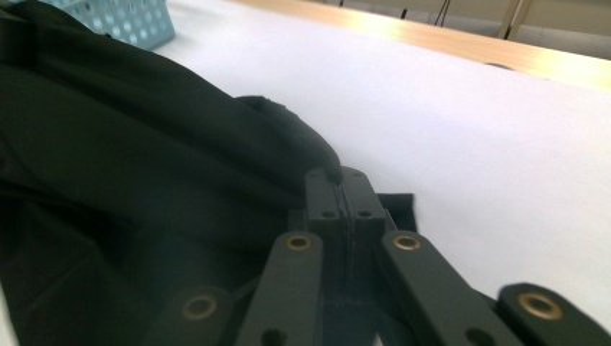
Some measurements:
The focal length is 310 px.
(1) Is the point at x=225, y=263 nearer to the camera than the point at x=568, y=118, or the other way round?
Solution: the point at x=225, y=263
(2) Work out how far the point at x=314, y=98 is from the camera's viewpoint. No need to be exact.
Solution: 309 mm
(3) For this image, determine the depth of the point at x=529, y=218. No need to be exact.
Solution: 202 mm
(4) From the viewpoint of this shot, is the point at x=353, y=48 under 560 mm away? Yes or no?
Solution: yes
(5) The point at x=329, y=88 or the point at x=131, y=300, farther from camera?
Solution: the point at x=329, y=88
